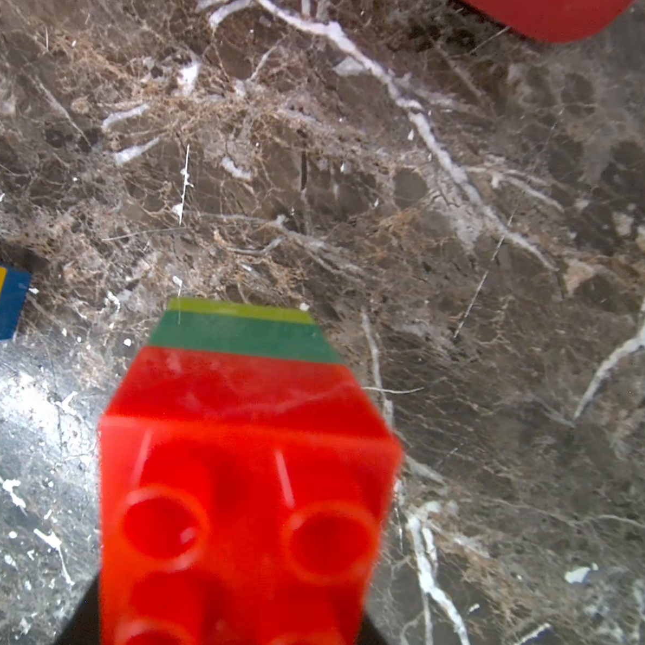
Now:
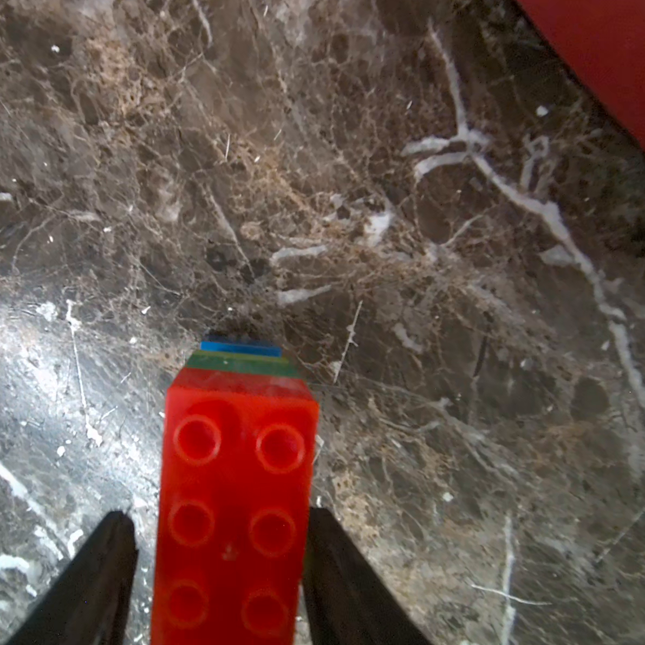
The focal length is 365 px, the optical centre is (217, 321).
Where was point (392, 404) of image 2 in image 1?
[235, 232]
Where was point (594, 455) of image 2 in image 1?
[427, 237]
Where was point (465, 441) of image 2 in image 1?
[307, 250]
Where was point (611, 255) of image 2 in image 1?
[395, 55]
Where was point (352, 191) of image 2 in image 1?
[161, 52]
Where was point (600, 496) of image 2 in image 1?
[442, 274]
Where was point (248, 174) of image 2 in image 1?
[68, 58]
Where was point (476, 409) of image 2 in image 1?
[310, 219]
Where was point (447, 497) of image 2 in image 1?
[303, 307]
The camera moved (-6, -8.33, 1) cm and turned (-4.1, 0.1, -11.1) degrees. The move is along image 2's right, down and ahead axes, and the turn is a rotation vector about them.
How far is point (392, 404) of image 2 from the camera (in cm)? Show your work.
In image 1: (235, 232)
Lens distortion: small
Without the rotation = (235, 232) rotated by (4.1, -0.1, 11.1) degrees = (254, 209)
Disparity in y = 209 − 404 = -195 px
Pixels from centre = 209 − 321 = -112 px
Depth = (focal length × move down − pixels from centre × move ahead) / disparity = (365 × (-8.33) − (-112) × 1) / (-195) = (-3040.45 − (-112)) / (-195) = -2928.45 / (-195) = 15.0 cm
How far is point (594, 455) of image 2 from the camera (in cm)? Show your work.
In image 1: (427, 237)
Lens distortion: small, but non-square pixels can throw off triangulation
Depth ≈ 15.7 cm
